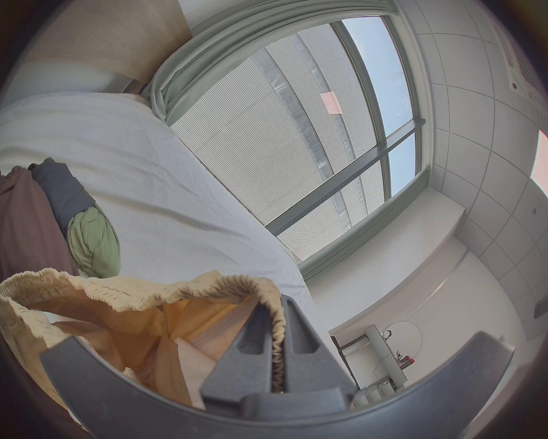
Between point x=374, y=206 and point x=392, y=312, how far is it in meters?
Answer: 1.7
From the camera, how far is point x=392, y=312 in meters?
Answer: 1.6
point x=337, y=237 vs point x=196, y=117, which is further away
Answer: point x=337, y=237
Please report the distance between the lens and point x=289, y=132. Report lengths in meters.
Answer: 1.1
